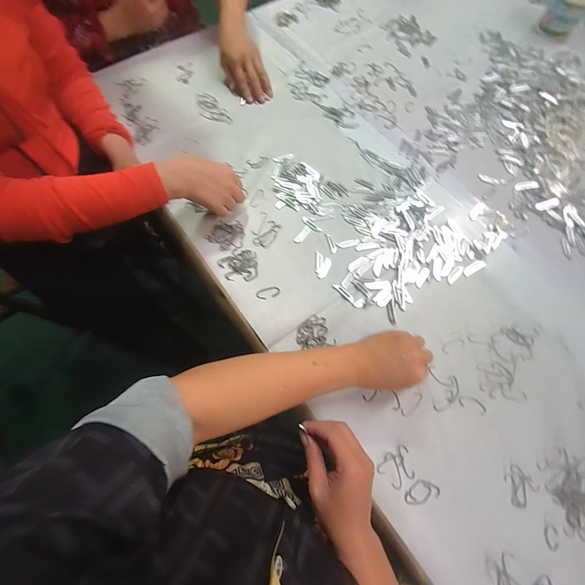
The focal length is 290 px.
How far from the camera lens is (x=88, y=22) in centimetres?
60.8

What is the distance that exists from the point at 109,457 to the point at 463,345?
0.460 meters

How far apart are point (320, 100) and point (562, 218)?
53.2cm

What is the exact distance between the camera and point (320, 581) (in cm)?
22.7

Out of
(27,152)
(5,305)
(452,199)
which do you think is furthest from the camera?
(5,305)

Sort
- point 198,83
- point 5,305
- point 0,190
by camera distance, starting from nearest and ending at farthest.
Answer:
point 0,190 → point 198,83 → point 5,305

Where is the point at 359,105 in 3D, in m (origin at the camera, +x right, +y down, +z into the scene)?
(0.144, -0.405, 0.626)

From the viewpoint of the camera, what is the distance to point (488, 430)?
40.5 cm

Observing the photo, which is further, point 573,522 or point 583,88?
point 583,88

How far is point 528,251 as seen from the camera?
19.93 inches

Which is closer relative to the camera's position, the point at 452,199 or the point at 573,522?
the point at 573,522

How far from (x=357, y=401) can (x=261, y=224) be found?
1.101 feet

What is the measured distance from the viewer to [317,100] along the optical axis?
0.634 meters

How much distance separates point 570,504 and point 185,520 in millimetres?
476

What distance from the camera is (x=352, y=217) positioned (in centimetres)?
52.2

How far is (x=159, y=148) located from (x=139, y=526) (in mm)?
608

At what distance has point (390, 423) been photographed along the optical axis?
16.06 inches

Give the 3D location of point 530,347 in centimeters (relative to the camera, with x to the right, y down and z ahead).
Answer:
(36.5, 8.5, 44.5)

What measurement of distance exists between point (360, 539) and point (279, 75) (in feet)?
2.715

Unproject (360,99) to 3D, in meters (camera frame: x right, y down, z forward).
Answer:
(0.149, -0.424, 0.633)

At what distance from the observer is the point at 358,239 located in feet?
1.673

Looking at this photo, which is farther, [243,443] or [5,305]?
[5,305]

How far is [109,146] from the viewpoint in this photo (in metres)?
0.528
